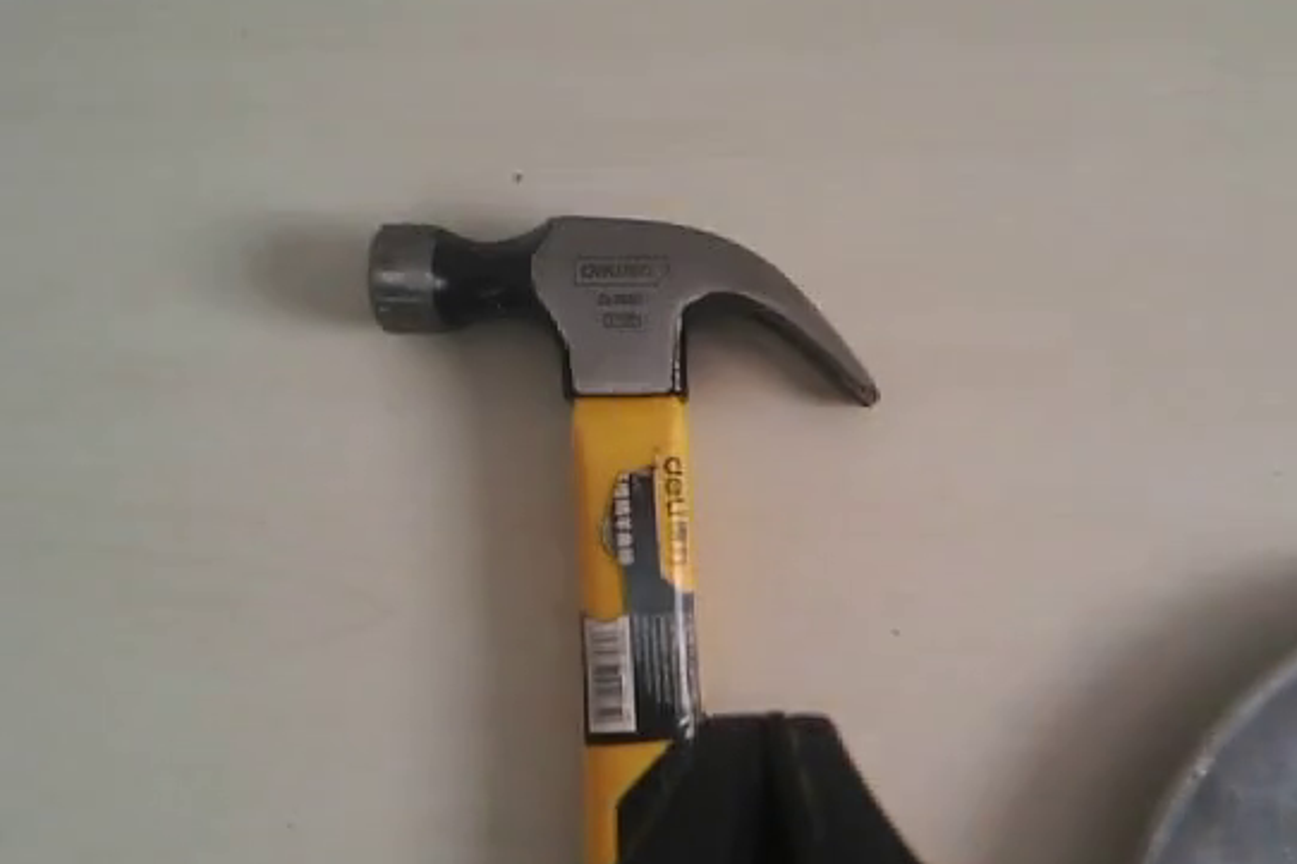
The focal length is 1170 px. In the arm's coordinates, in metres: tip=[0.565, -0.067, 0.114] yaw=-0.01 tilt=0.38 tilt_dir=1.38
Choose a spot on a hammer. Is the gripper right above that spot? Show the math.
Hammer: at (618, 283)
Going straight down, the gripper lands at: (721, 641)
Error right in the picture ≈ -0.023 m
Error up in the picture ≈ 0.078 m
Picture right, in the arm's axes = (cos(yaw), sin(yaw)) = (cos(-0.01), sin(-0.01)) = (1.000, -0.010)
Picture up, in the arm's axes = (-sin(yaw), cos(yaw)) = (0.010, 1.000)
Move = error right × picture right + error up × picture up = -0.023 × (1.000, -0.010) + 0.078 × (0.010, 1.000) = (-0.022, 0.078) m
New position = tip + move = (0.565, -0.067) + (-0.022, 0.078) = (0.543, 0.011) m
Distance to move = √((-0.022)² + 0.078²) = 0.081 m
Lined up (within 0.02 m)? 0.081 ≥ 0.02, so no
